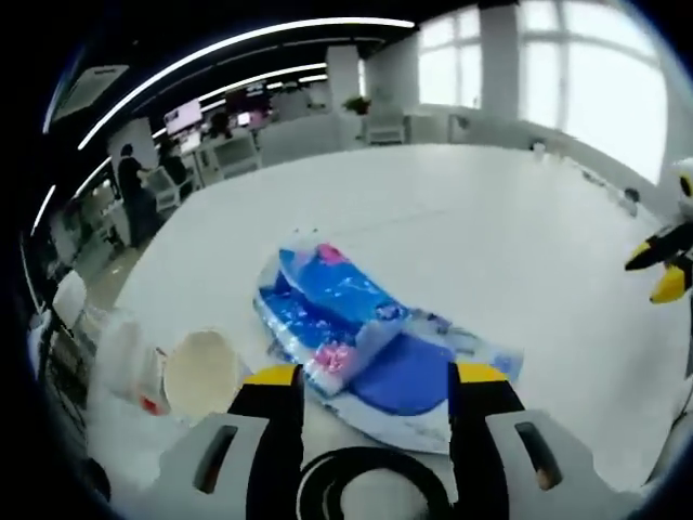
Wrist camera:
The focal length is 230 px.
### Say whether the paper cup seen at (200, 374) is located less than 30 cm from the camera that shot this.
Yes.

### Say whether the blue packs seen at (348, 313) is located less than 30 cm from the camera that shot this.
Yes.

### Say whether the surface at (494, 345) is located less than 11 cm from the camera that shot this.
No.

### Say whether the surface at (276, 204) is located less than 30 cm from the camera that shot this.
No.

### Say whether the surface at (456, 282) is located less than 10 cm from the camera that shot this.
No.

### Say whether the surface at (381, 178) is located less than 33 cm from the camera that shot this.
No.

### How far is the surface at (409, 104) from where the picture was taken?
Maybe 351.6 cm.

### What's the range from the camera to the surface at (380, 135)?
Close to 265.0 cm.

